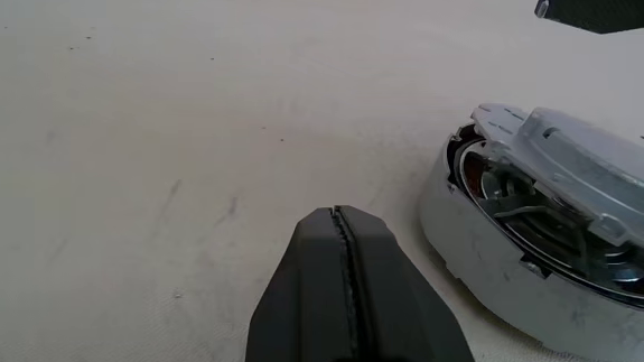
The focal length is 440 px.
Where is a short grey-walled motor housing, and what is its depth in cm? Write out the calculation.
Position in the image: (533, 198)
Endpoints: (532, 112), (532, 336)
Span in the image = 336 − 112 = 224 px
Physical span ≈ 7.8 cm
Distance = focal length × physical span / span in the image = 440 × 7.8 / 224 = 15.3 cm
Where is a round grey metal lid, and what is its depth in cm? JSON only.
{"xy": [578, 161], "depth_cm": 14.0}
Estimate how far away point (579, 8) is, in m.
0.14
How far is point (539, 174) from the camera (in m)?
0.14
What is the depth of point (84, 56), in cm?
21.4
